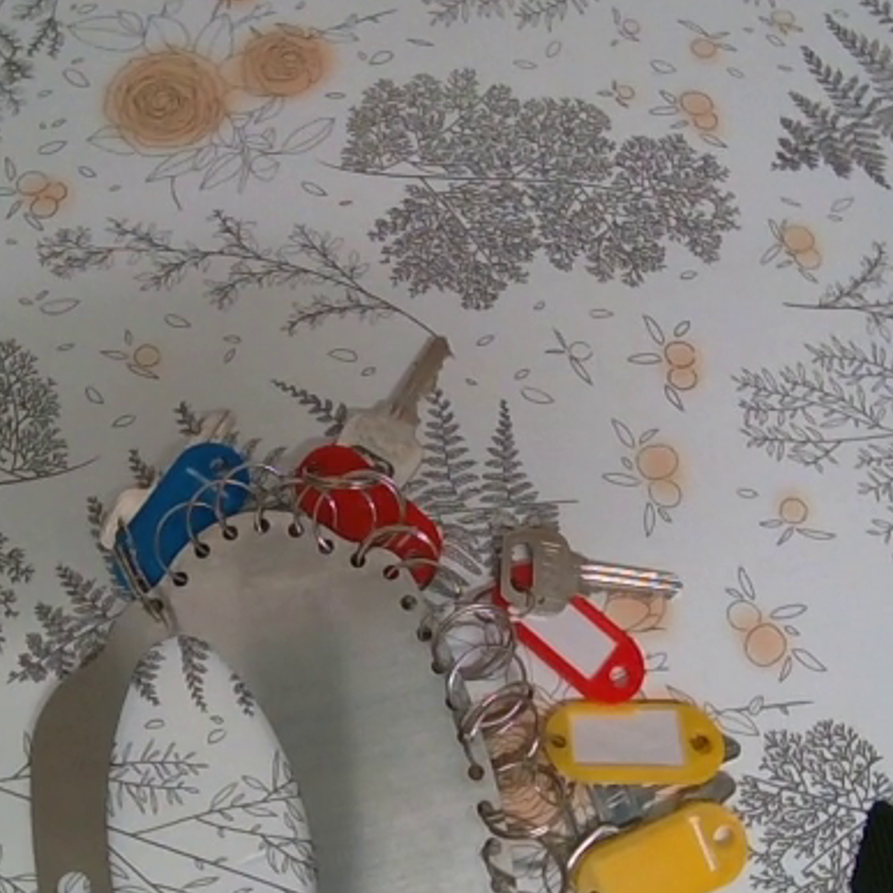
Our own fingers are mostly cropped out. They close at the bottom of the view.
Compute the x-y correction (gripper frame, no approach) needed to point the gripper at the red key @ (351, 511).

Move 1.5 cm to the left and 3.5 cm down.

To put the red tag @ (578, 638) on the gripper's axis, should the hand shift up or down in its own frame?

Go down.

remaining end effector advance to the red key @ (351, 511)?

Still 15.7 cm.

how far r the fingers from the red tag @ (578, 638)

The red tag @ (578, 638) is 16.7 cm away.

